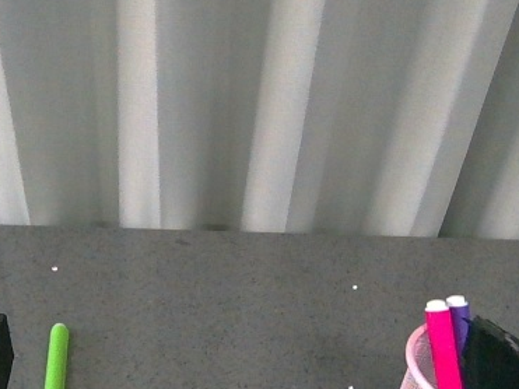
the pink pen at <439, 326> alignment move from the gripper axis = 6.1 inches right / 6.4 inches down
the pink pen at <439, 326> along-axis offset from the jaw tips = 7.6 inches
